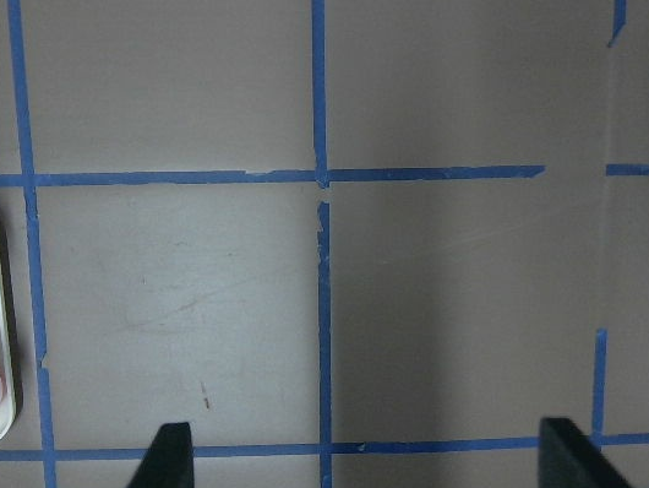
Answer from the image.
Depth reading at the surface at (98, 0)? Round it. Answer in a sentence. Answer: It's roughly 18 inches from the lens.
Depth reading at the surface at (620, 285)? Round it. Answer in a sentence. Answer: It's roughly 19 inches from the lens.
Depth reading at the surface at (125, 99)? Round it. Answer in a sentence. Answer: It's roughly 18 inches from the lens.
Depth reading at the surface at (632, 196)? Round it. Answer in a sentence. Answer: It's roughly 19 inches from the lens.
